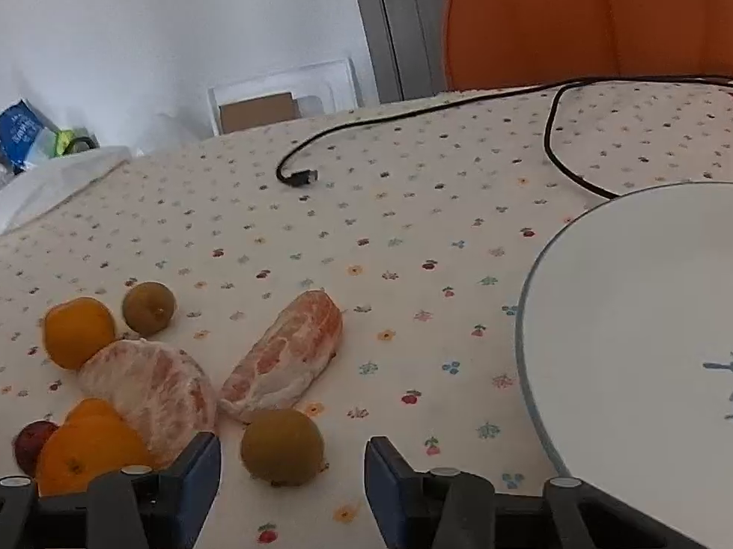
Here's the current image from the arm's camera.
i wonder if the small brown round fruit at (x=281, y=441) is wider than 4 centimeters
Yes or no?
No
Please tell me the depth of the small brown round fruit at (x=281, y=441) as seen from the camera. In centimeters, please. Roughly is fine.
18 centimeters, roughly.
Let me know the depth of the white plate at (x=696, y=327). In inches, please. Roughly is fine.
It's 7 inches away.
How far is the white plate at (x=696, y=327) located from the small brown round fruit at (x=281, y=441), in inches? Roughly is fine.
Somewhere around 7 inches.
